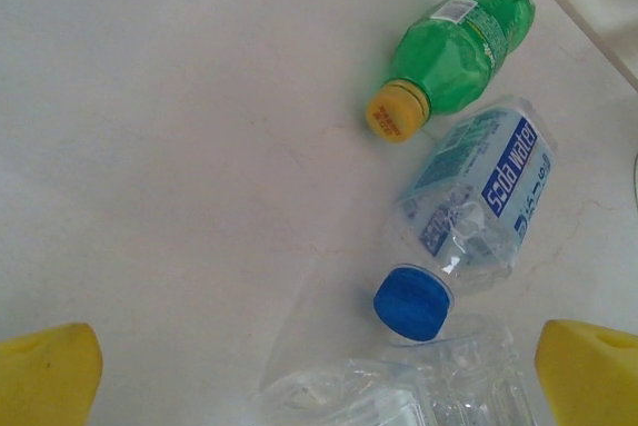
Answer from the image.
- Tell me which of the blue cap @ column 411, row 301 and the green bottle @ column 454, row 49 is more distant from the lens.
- The green bottle
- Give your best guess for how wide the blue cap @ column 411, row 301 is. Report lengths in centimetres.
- About 3.1 centimetres
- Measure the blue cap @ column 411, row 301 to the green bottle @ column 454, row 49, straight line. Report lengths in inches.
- About 5.5 inches
